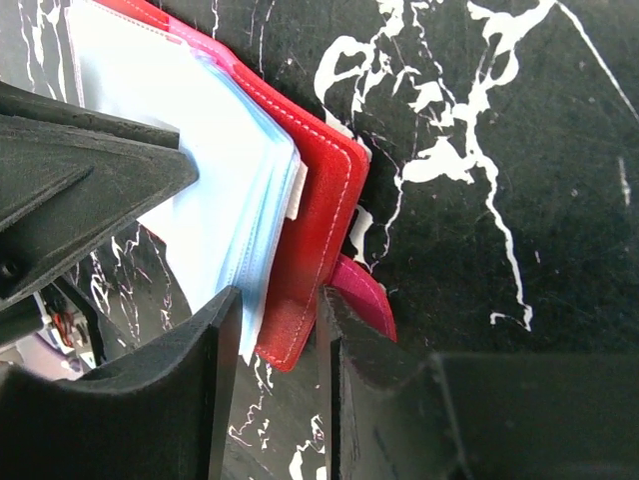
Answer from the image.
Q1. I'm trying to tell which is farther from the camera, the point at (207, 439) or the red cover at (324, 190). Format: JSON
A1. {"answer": "red cover at (324, 190)"}

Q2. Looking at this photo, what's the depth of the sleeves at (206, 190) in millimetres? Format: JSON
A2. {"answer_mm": 156}

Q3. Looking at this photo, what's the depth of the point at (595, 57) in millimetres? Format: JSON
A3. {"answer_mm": 84}

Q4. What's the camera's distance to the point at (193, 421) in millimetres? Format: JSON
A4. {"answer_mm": 84}

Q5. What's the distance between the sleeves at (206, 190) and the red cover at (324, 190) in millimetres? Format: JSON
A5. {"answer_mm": 51}

